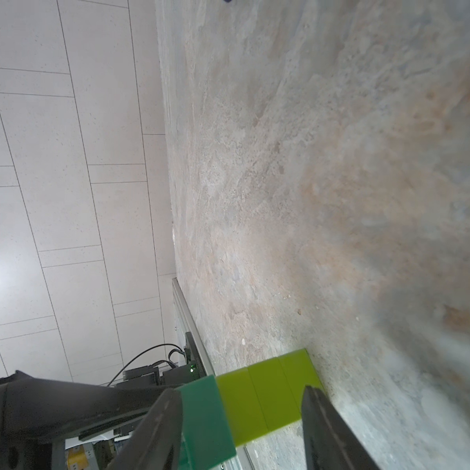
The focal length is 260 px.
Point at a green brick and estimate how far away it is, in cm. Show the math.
Pixel: (242, 408)
Endpoints: (225, 411), (258, 401)
Span in pixels = sqrt((258 - 225)^2 + (411 - 401)^2) = 34 px
Physical span: about 1.8 cm
Distance from the camera = focal length * physical span / span in pixels = 260 * 1.8 / 34 = 13.8 cm
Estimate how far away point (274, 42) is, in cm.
14.8
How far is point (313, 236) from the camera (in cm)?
13.9
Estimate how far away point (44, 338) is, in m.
0.694
